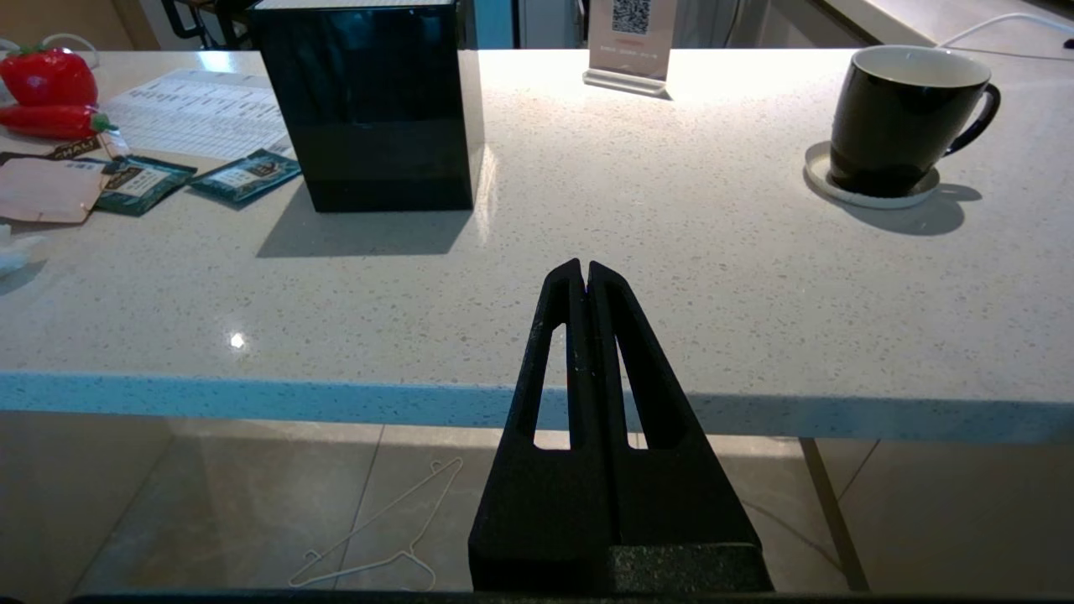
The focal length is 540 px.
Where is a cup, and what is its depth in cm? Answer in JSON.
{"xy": [902, 118], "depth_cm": 40.1}
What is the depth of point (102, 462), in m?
1.174
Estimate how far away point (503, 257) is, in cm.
41.1
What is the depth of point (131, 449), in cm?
124.6
